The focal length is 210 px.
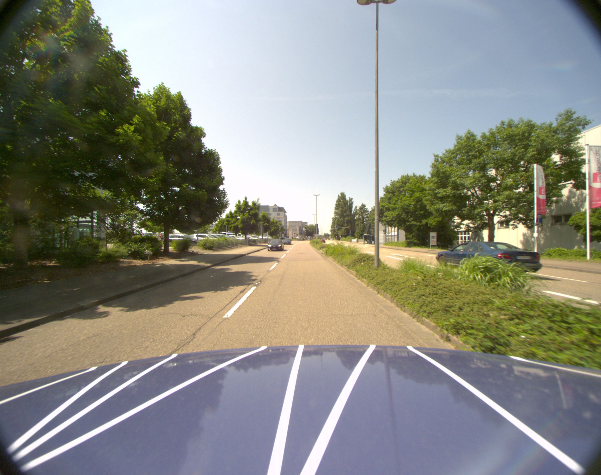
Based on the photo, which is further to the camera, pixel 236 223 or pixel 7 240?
pixel 236 223

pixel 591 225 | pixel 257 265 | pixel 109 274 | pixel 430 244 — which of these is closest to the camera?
pixel 109 274

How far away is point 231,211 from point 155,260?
72.9 ft

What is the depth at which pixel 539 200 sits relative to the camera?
16.4 m

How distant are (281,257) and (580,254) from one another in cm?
2067

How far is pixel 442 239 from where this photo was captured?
35.7m

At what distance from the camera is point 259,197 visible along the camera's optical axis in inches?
1401

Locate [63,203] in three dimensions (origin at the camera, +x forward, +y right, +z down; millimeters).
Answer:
(7296, -8227, -1269)

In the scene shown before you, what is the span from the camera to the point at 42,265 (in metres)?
9.34

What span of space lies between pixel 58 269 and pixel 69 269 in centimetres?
61

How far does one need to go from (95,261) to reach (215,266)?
16.8 feet

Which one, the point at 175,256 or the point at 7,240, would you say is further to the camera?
the point at 175,256

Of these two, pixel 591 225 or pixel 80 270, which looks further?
pixel 591 225

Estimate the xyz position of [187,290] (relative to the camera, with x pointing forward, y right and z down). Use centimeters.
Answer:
(704, -381, 170)

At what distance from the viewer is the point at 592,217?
14.5 meters

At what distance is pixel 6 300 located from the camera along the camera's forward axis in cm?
542

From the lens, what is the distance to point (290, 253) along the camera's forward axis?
71.2 ft

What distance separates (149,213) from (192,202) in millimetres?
4076

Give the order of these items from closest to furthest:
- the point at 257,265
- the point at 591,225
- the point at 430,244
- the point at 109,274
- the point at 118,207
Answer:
the point at 118,207 < the point at 109,274 < the point at 257,265 < the point at 591,225 < the point at 430,244

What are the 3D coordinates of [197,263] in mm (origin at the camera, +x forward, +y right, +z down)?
(12885, -6351, 1460)

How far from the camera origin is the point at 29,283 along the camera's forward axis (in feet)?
22.3

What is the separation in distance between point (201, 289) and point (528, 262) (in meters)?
11.0

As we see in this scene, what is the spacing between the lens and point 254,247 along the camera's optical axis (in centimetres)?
2967
